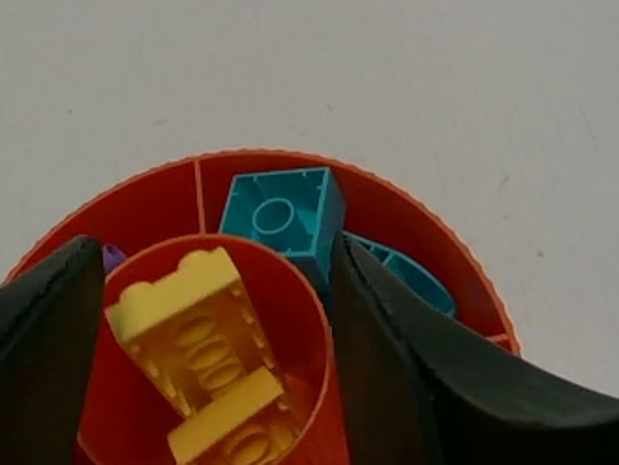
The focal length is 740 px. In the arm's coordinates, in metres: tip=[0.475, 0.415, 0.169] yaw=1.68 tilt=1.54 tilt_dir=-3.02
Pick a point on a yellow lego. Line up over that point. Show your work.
Yellow lego: at (184, 325)
Spot straight below the gripper: (237, 315)
Offset right in the image ≈ -0.012 m
Offset up in the image ≈ -0.002 m
Image right, in the arm's axes = (cos(yaw), sin(yaw)) = (cos(1.68), sin(1.68)) = (-0.109, 0.994)
Image up, in the arm's axes = (-sin(yaw), cos(yaw)) = (-0.994, -0.109)
Move = offset right × image right + offset up × image up = -0.012 × (-0.109, 0.994) + (-0.002) × (-0.994, -0.109) = (0.003, -0.012) m
Target = tip + move = (0.475, 0.415) + (0.003, -0.012) = (0.478, 0.403) m
Length of the move = √(0.003² + (-0.012)²) = 0.012 m
Already lined up (within 0.02 m)? 0.012 < 0.02, so yes
